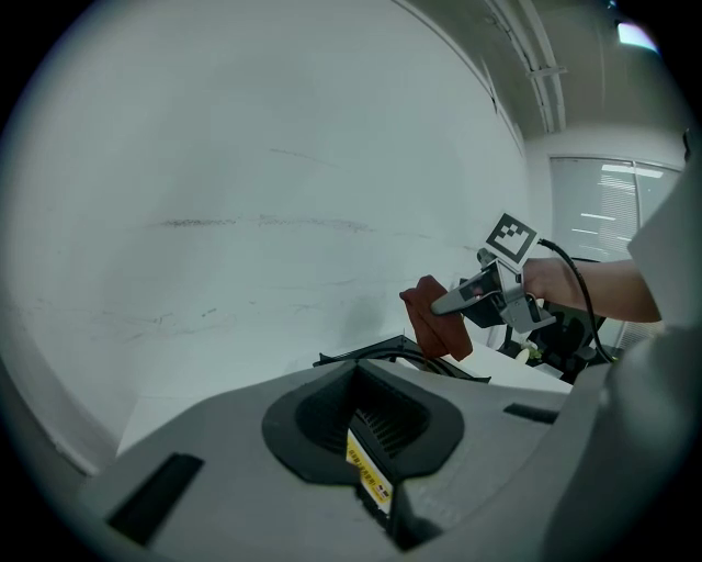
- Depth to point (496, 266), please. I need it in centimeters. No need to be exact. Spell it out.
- Eighteen centimetres
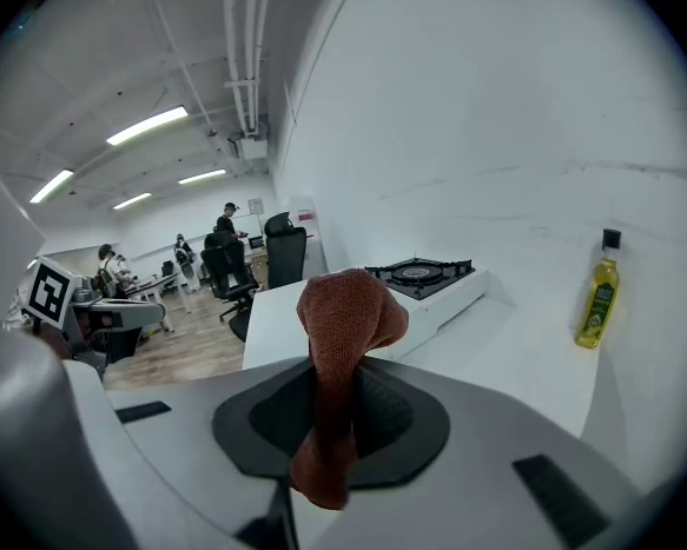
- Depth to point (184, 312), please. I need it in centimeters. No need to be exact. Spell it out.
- Two hundred seventy-three centimetres
